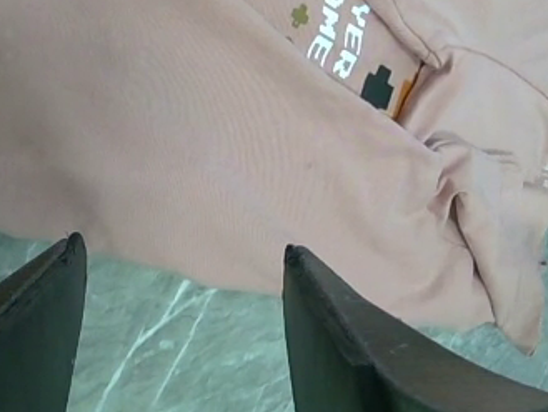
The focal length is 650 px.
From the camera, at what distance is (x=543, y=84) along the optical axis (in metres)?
0.489

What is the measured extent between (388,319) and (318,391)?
16 mm

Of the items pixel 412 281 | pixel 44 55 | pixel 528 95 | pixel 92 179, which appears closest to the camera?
pixel 44 55

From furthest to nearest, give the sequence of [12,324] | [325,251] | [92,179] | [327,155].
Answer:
[325,251], [327,155], [92,179], [12,324]

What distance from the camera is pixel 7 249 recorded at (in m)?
0.229

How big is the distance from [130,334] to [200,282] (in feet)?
0.129

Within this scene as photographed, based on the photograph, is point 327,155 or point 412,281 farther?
point 412,281

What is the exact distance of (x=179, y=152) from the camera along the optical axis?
0.265 metres

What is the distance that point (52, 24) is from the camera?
0.689ft

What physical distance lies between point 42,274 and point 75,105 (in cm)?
12.3

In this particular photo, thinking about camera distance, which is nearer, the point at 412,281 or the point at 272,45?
the point at 272,45

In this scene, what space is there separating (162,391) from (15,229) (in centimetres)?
12.1

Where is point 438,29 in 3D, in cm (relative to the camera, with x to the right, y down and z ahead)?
(9.0, -9.8, 36.6)

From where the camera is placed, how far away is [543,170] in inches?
21.26

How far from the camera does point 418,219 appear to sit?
399mm

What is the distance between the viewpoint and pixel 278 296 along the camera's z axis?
0.347 metres

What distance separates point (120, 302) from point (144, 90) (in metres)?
0.091

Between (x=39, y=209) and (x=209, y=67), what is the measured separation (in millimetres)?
89

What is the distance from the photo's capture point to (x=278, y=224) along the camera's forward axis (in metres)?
0.322

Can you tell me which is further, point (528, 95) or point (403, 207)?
point (528, 95)

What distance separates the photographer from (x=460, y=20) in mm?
381

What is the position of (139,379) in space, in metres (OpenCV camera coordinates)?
(-0.062, 0.079, 0.295)

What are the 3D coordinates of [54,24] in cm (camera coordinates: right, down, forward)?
(-7.4, -6.1, 21.1)
